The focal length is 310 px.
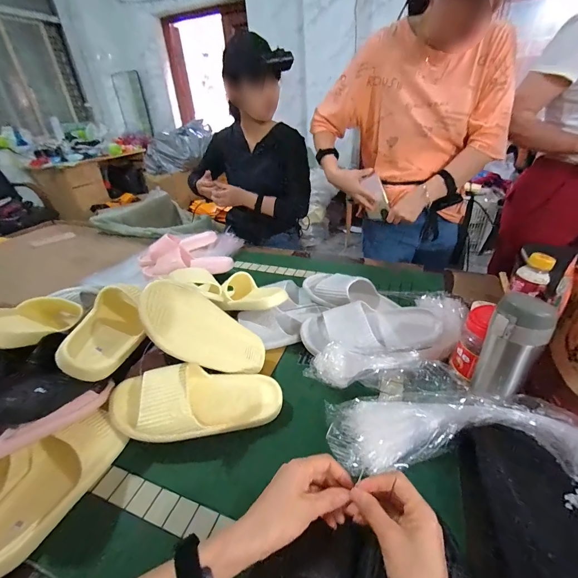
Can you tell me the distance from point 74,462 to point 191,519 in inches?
7.01

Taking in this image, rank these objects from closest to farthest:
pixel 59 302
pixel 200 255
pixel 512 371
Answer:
pixel 512 371
pixel 59 302
pixel 200 255

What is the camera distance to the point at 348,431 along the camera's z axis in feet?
1.543

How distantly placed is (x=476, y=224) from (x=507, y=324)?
7.160ft

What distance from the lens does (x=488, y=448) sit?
0.424 m

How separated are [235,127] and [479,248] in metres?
1.919

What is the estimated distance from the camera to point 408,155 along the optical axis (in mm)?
853

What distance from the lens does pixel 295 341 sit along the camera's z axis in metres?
0.668

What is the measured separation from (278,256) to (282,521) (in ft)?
2.779

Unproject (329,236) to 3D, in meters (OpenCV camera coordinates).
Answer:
(0.361, -0.466, 2.788)

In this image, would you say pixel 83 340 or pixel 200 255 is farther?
pixel 200 255

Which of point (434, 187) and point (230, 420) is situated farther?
point (434, 187)

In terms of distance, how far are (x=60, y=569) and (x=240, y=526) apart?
251 mm

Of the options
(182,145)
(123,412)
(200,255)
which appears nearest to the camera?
(123,412)

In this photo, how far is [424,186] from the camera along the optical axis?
0.823 m

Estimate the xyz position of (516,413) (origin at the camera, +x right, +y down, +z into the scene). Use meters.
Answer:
(0.304, 0.166, 0.416)

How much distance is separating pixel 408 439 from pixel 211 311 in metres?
0.361

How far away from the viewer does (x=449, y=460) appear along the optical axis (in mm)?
447

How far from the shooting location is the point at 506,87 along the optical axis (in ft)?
2.461

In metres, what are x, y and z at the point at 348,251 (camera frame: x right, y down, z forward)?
(0.497, -0.310, 2.608)

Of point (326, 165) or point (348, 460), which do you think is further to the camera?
point (326, 165)

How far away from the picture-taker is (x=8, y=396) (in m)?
0.422

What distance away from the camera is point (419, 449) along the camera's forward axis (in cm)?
45.2
